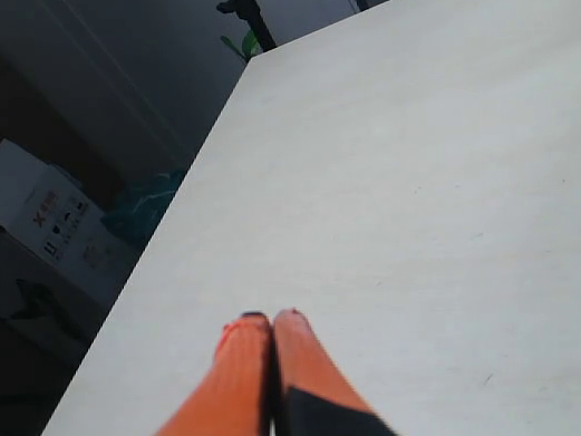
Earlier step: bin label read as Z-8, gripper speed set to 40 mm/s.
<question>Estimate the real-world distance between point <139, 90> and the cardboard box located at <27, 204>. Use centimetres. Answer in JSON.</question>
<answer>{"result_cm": 47.6}</answer>
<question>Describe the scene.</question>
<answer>A pale, mostly bare surface fills most of the tilted view, with orange-red gripper fingers at the bottom edge. To the left, beyond the surface's edge, is a dim area with a box that has dark markings. Something dark with a bit of green sits near the top edge.</answer>
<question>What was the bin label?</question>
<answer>Z-8</answer>
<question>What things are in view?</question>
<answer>Pale tabletop, orange-red gripper fingers, box with dark markings, teal material, dark object at the table edge</answer>
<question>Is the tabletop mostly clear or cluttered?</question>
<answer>Mostly clear</answer>
